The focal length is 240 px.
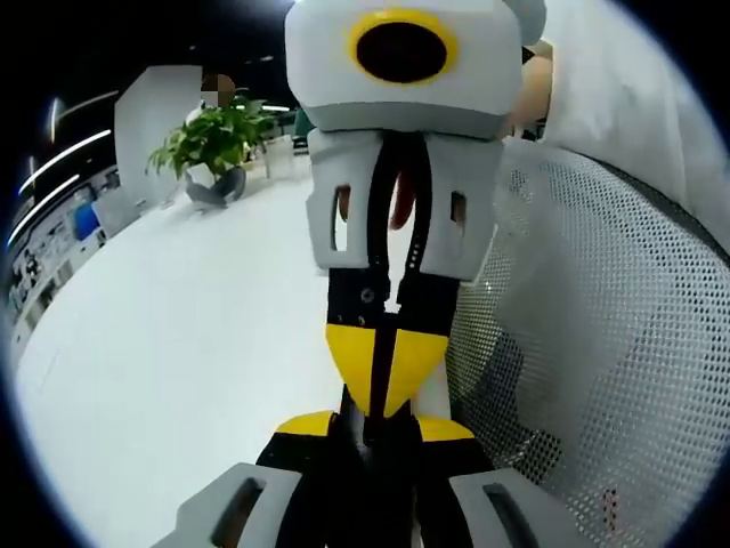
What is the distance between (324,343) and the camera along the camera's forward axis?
6.99 inches

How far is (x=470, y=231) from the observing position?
0.09 m

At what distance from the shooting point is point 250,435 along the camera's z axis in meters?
0.12

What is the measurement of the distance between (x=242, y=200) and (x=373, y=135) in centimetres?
57.2

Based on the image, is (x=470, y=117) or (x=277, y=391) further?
(x=277, y=391)

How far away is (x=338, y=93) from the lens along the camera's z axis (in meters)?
0.07

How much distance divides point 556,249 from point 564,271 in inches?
0.74

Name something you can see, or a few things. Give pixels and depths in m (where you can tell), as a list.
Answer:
- white garment [639,103]
- white table [171,343]
- potted plant [211,143]: 0.426 m

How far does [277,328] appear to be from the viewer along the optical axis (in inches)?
7.36

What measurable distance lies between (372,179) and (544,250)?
137 millimetres

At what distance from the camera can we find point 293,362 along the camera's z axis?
0.16 metres

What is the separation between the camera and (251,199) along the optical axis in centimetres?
51.5

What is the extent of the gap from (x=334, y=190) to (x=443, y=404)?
138mm

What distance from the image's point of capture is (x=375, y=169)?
9.4 cm

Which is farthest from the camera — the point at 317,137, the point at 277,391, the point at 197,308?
the point at 197,308

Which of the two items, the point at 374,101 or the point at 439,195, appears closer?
the point at 374,101

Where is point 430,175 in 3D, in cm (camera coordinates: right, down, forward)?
(2.3, -5.1, 9.4)

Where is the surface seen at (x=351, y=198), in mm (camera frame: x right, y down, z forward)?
(-11, -40, 98)
